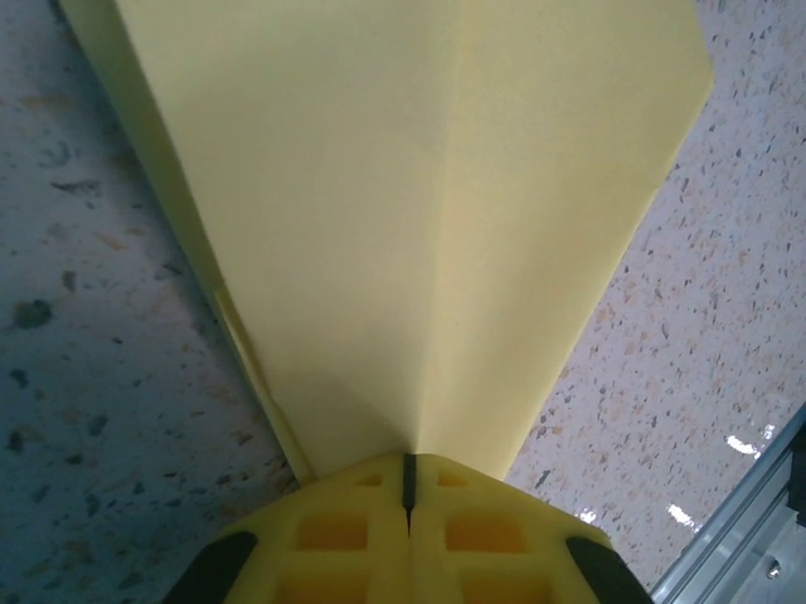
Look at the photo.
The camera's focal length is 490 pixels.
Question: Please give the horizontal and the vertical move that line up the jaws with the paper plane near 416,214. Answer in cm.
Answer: 0.1 cm to the right; 4.9 cm up

